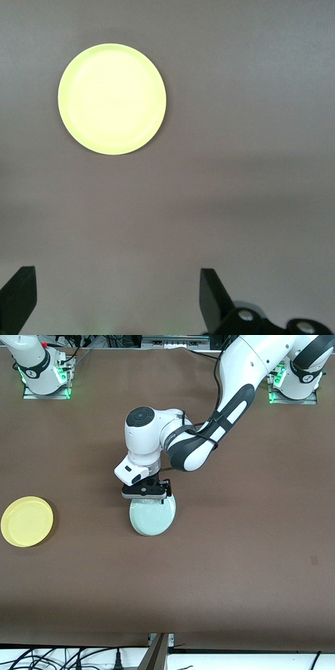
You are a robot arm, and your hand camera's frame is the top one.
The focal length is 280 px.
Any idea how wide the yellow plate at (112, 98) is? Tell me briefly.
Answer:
The yellow plate at (112, 98) is roughly 19 cm across.
